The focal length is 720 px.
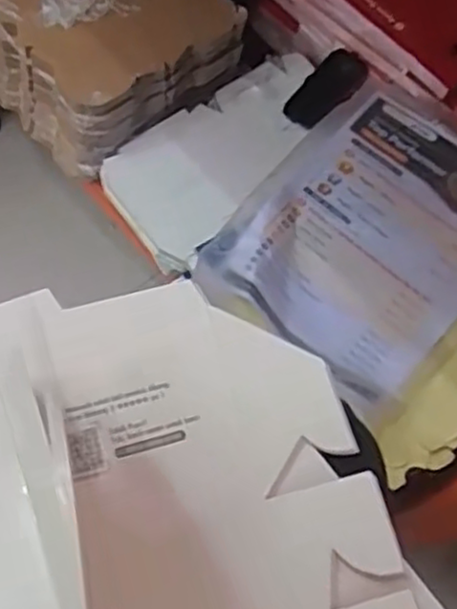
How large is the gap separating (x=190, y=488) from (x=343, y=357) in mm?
345

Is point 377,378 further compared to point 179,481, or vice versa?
point 377,378

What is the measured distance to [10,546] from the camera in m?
0.36

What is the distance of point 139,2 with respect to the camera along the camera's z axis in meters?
0.84

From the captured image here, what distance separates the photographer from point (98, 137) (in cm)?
82.8

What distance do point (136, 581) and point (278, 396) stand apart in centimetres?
12.0

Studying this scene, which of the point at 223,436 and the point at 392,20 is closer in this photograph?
the point at 223,436

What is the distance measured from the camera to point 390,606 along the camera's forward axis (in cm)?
39.3

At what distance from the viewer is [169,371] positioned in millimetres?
396

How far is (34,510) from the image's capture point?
36.5 centimetres

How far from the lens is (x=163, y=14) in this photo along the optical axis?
83.4 cm

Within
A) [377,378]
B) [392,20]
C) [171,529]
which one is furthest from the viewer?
[392,20]

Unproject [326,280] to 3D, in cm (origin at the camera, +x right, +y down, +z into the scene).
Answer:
(9.2, -2.7, 73.2)

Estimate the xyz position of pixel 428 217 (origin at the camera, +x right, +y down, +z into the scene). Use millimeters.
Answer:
(198, -92, 765)

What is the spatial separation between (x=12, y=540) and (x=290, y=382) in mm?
167

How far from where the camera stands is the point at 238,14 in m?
0.85

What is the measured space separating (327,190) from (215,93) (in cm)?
24.7

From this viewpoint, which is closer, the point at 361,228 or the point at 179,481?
the point at 179,481

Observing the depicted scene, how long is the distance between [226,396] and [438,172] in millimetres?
473

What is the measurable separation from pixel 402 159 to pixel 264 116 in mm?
201

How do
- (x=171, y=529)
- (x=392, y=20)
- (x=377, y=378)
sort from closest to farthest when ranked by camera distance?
(x=171, y=529) < (x=377, y=378) < (x=392, y=20)

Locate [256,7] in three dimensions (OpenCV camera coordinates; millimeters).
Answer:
(38, -416, 984)

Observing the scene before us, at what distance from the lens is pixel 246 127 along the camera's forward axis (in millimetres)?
902
